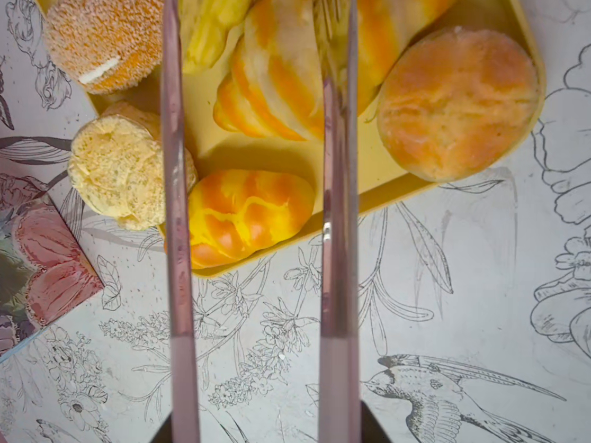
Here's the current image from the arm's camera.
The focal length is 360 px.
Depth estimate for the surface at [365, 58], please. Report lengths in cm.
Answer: 17.3 cm.
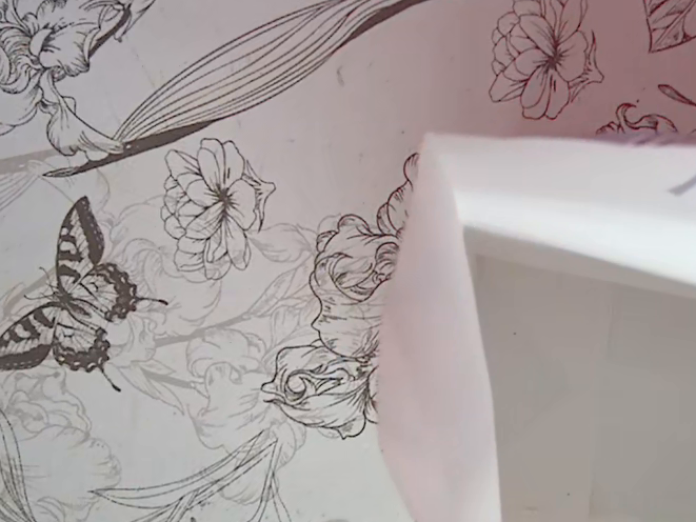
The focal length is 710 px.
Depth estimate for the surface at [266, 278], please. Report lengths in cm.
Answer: 35.7 cm.
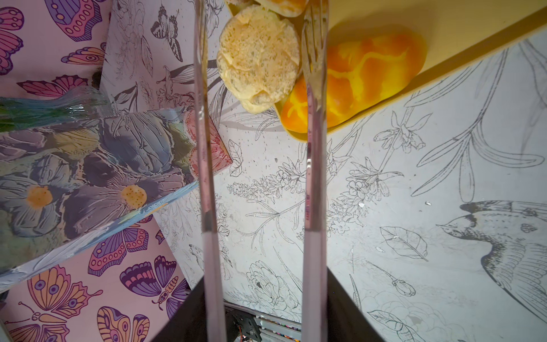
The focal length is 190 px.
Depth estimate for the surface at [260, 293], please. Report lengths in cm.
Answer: 42.7 cm.
